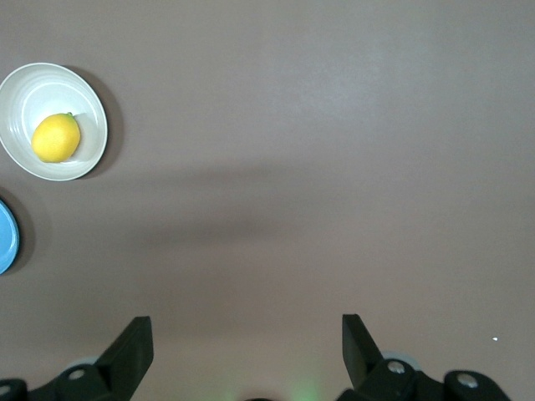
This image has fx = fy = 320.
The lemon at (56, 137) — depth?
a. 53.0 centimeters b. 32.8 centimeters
a
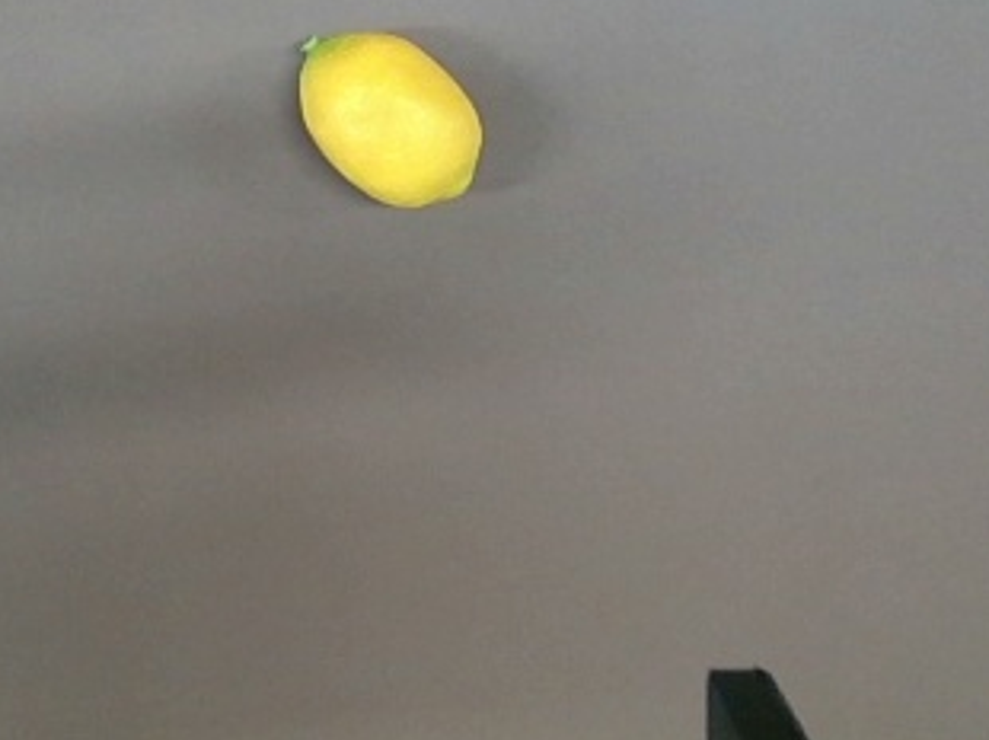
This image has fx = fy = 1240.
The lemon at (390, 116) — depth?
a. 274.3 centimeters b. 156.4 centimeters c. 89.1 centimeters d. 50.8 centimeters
d
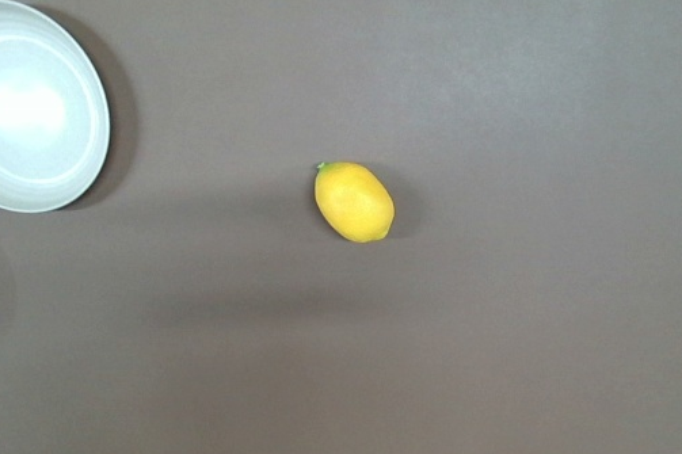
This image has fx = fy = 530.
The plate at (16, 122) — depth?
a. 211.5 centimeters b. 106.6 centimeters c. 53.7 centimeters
c
